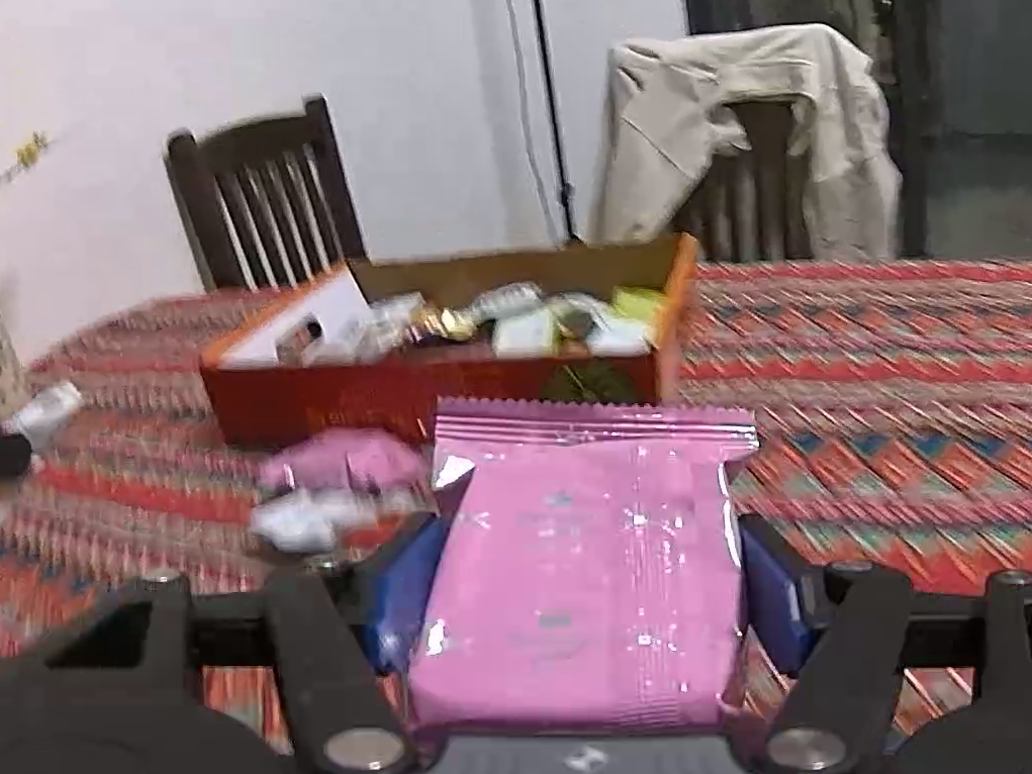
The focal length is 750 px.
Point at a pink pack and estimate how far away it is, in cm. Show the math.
Position in the image: (589, 582)
Endpoints: (440, 563), (741, 575)
Size in pixels = sqrt((741 - 440)^2 + (575 - 563)^2) = 301 px
Actual size ≈ 4.6 cm
Distance from the camera = focal length * actual size / size in pixels = 750 * 4.6 / 301 = 11.5 cm
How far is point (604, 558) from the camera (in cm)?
11.1
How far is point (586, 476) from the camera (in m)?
0.130
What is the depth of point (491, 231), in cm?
208.3
